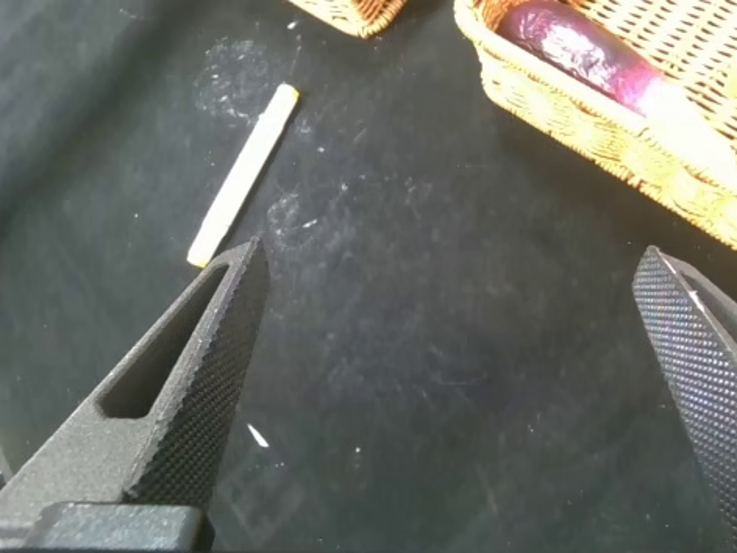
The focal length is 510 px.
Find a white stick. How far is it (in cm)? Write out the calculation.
Pixel: (272, 119)
Opposite edges: (194, 264), (291, 88)
Span in the image = √((291 - 194)² + (264 - 88)²) = 201 px
Actual span ≈ 15.5 cm
Depth = focal length · actual span / span in the image = 510 · 15.5 / 201 = 39.3 cm
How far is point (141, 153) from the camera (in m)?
0.445
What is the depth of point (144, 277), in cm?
40.9
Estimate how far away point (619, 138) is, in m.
0.253
